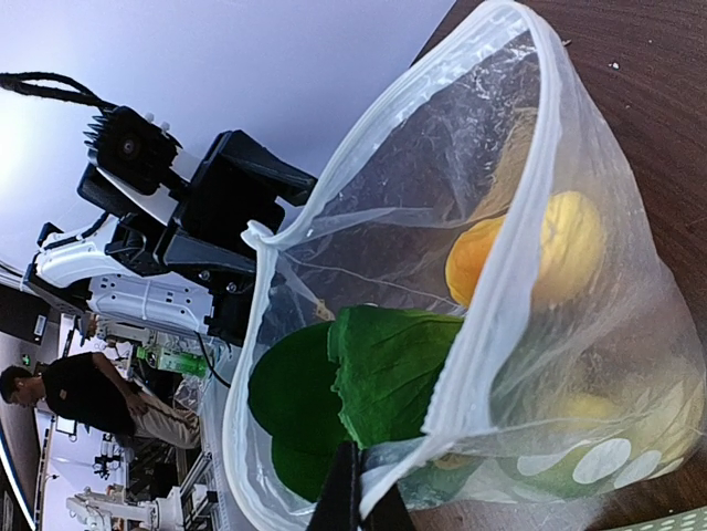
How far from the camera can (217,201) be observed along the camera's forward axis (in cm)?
22.5

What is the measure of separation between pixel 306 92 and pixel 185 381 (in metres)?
0.883

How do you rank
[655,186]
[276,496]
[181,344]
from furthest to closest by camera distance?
[181,344] → [655,186] → [276,496]

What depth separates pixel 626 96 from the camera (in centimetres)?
25.9

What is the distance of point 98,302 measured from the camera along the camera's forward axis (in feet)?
1.489

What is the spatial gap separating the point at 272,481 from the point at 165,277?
46.4 centimetres

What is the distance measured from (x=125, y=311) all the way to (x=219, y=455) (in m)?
0.469

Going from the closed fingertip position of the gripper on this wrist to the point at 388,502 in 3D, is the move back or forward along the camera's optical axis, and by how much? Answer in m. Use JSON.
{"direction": "back", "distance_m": 0.027}

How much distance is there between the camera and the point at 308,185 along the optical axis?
203mm

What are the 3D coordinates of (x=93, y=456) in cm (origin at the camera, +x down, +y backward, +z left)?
(175.6, -249.9, 241.8)

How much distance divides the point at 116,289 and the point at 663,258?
0.635 metres

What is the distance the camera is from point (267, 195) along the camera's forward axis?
9.95 inches

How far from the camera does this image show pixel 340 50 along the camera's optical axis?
57.0cm

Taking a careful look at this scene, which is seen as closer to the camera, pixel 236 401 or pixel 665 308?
pixel 236 401

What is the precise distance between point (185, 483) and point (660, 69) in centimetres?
126.3

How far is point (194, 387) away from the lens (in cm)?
100.4

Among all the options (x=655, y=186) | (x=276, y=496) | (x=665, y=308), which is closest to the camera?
(x=276, y=496)

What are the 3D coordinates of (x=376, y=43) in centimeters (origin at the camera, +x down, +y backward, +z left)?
(-38.1, -57.6, -3.0)

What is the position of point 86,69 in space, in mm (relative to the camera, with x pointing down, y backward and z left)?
(-317, -443, 446)

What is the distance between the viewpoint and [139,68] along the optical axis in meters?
0.478

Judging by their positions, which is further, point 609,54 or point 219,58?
point 219,58

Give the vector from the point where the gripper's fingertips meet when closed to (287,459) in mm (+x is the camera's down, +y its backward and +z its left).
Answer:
(21, -38, 29)

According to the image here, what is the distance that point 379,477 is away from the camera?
0.243ft

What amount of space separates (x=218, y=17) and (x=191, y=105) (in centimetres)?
15.5

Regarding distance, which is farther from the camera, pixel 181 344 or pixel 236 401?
pixel 181 344

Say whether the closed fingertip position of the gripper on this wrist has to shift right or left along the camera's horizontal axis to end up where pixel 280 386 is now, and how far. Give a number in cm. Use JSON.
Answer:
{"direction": "left", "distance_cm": 3.3}

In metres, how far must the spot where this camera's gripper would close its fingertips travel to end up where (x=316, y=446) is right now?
0.047
